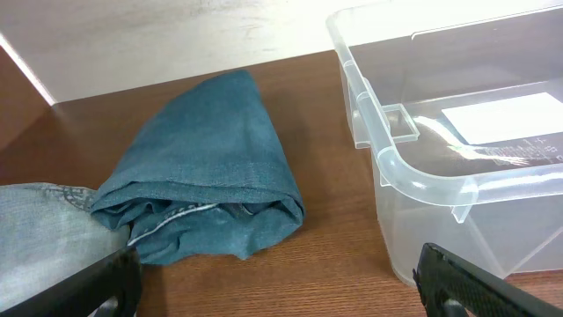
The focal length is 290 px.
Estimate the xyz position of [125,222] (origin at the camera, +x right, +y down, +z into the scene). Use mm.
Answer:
(-148, 59, 266)

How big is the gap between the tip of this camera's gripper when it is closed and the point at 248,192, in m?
0.15

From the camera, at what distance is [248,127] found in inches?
11.93

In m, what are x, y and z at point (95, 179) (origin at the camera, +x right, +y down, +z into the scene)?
(-0.268, 0.028, 0.404)

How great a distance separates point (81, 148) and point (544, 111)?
663 millimetres

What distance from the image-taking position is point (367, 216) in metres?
0.27

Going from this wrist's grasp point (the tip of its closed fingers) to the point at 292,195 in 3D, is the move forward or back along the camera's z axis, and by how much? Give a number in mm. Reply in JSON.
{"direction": "forward", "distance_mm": 146}

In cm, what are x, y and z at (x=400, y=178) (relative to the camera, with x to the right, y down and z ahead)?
(5.4, 0.9, 13.1)

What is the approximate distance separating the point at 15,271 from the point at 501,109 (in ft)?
1.71

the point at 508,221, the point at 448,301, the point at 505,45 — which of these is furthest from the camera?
the point at 505,45

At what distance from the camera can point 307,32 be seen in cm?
55.6

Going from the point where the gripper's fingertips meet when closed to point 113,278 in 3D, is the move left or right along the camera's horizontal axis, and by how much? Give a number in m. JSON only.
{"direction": "left", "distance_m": 0.046}

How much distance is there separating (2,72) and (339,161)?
2.262 ft

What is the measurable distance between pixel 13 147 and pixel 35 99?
14.4 centimetres

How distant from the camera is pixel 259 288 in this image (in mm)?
241

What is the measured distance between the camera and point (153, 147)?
0.30m

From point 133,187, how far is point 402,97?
1.105 ft

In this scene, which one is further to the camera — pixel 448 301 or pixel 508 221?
pixel 508 221

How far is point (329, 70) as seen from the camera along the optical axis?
506mm

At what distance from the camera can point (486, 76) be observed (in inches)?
14.19

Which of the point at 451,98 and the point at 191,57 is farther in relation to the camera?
the point at 191,57

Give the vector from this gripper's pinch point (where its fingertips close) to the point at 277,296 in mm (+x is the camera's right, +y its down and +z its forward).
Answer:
(-4, 78, 138)

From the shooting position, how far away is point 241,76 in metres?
0.38

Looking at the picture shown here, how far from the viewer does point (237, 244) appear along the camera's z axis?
255 mm

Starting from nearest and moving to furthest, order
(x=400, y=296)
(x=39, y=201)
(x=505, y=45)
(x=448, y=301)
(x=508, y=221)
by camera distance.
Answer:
(x=448, y=301) < (x=508, y=221) < (x=400, y=296) < (x=39, y=201) < (x=505, y=45)

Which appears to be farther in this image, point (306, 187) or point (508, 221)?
point (306, 187)

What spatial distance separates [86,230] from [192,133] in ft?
0.44
